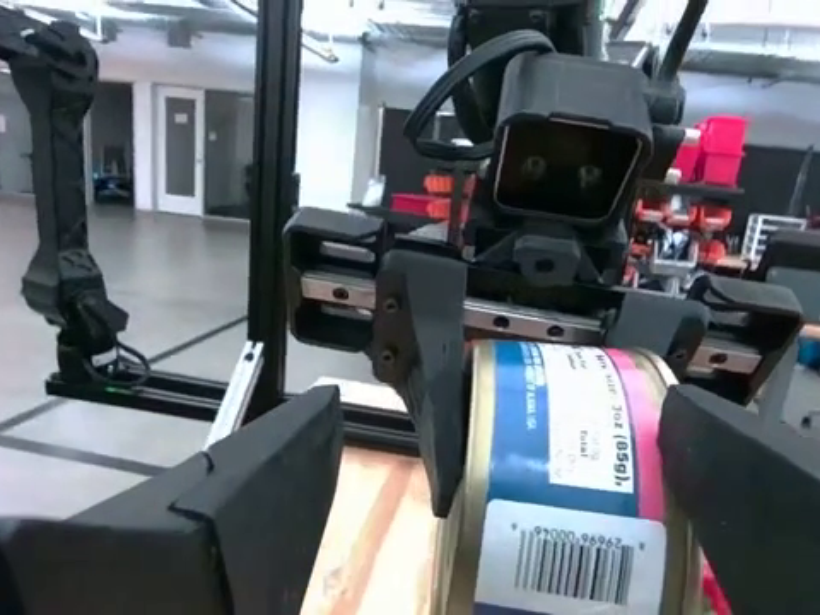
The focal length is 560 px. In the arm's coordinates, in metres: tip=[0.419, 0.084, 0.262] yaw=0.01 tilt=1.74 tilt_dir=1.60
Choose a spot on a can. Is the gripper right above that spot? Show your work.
Can: at (583, 462)
Spot straight below the gripper: (492, 473)
Gap right in the image ≈ 0.017 m
Gap up in the image ≈ -0.002 m
Image right, in the arm's axes = (cos(yaw), sin(yaw)) = (cos(0.01), sin(0.01)) = (1.000, 0.010)
Image up, in the arm's axes = (-sin(yaw), cos(yaw)) = (-0.010, 1.000)
Move = gap right * image right + gap up * image up = 0.017 * (1.000, 0.010) + (-0.002) * (-0.010, 1.000) = (0.017, -0.002) m
New position = tip + move = (0.419, 0.084) + (0.017, -0.002) = (0.436, 0.082) m
Length of the move = sqrt(0.017^2 + (-0.002)^2) = 0.017 m
Lined up (within 0.02 m)? 0.017 < 0.02, so yes
